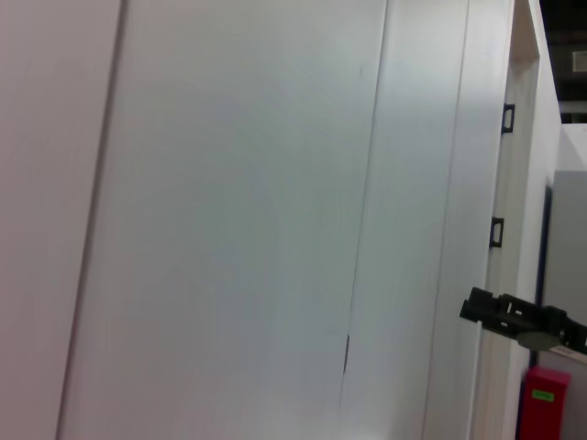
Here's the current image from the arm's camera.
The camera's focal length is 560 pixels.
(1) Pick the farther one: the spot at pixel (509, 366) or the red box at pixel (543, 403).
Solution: red box at pixel (543, 403)
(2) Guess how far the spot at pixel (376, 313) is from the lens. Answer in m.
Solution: 0.708
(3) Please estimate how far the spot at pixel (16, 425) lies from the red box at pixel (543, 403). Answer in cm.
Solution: 242.6
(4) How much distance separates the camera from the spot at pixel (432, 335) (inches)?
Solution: 36.9
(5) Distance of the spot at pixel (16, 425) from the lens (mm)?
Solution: 273
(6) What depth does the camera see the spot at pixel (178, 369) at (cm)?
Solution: 37.9
